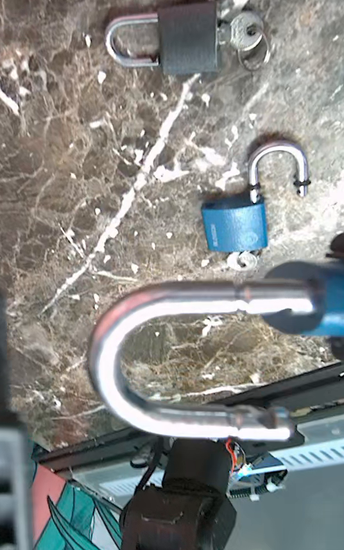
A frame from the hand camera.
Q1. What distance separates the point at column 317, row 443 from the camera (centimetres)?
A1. 44.7

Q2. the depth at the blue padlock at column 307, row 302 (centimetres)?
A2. 7.5

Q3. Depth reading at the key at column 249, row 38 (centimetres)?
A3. 23.3

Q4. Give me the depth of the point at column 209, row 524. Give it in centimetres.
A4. 37.6

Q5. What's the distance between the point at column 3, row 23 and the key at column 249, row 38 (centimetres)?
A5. 13.3

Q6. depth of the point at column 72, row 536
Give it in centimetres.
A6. 64.9

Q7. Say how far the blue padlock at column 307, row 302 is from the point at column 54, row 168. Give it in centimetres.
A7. 26.9

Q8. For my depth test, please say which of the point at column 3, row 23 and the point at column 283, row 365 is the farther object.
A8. point at column 283, row 365

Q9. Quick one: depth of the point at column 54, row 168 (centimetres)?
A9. 31.0

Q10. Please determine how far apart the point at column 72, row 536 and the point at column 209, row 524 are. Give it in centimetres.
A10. 38.1

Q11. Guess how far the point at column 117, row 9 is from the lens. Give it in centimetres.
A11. 24.0

